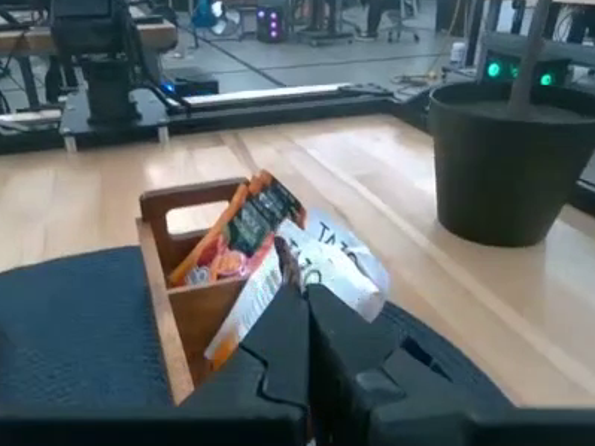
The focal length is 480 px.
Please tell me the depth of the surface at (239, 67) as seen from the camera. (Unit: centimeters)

419.3

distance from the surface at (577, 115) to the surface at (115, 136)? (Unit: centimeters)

45.5

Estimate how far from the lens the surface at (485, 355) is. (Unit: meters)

0.264

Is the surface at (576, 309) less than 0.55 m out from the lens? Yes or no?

Yes

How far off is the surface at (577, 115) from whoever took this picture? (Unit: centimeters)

36.7

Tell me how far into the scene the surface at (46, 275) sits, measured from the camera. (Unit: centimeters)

31.5

